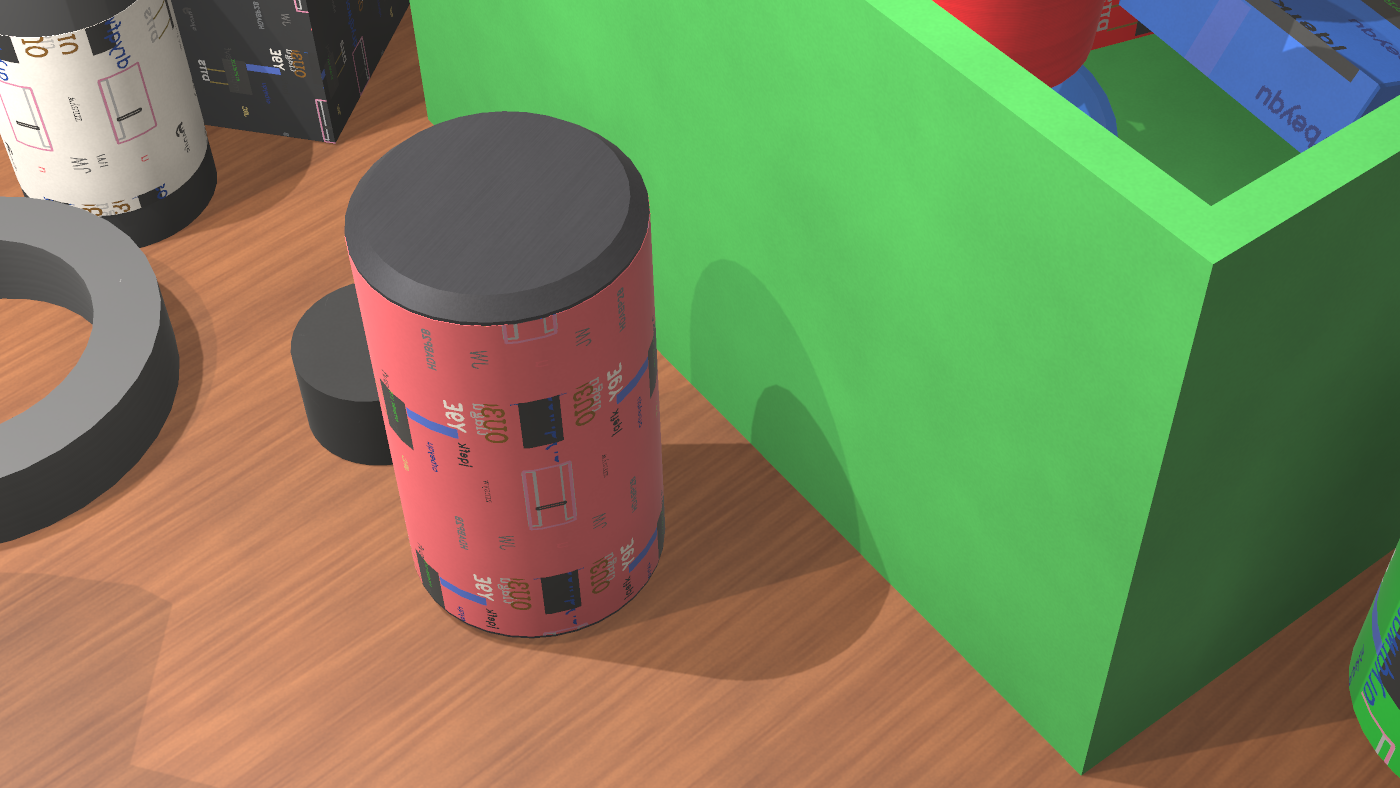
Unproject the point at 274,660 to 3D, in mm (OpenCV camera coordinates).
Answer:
(-107, 67, 481)

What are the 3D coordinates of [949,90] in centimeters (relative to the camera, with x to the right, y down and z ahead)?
(4.8, -5.8, 37.0)

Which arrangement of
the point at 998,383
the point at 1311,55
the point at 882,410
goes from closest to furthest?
1. the point at 998,383
2. the point at 882,410
3. the point at 1311,55

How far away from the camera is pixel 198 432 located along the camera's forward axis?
53.2 cm

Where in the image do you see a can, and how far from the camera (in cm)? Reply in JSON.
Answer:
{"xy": [516, 366], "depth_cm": 40.5}

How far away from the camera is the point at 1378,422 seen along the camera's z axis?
431mm

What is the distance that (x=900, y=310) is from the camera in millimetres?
425

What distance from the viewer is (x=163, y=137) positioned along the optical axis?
561 mm

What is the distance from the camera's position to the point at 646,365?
43.7 centimetres

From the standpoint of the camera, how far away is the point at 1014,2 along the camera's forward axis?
43.3 cm

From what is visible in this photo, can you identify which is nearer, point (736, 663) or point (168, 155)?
point (736, 663)

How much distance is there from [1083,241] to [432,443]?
155mm

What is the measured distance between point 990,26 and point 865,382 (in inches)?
3.42

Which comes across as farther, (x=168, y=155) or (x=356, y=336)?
(x=168, y=155)

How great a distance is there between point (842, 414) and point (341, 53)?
0.227 meters

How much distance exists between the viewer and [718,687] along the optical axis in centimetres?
47.4

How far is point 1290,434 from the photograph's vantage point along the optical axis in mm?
402

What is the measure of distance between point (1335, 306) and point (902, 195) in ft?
0.293
